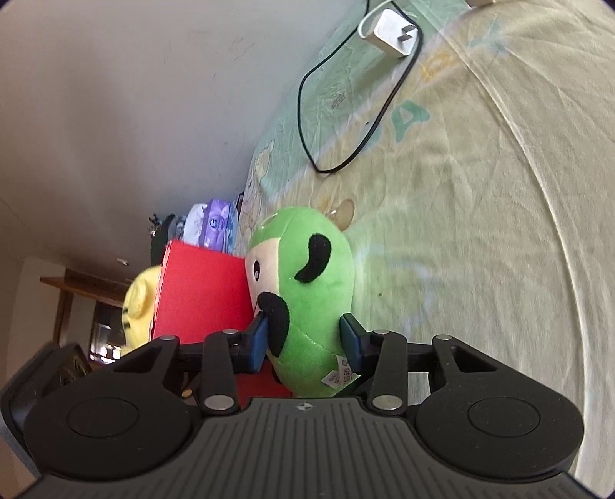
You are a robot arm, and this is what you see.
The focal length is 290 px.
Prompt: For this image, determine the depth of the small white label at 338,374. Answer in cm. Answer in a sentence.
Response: The camera is 13.9 centimeters from the small white label at 338,374.

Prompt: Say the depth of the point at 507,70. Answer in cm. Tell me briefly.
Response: About 11.2 centimeters.

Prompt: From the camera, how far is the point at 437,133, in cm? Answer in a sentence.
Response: It's about 16.2 centimeters away.

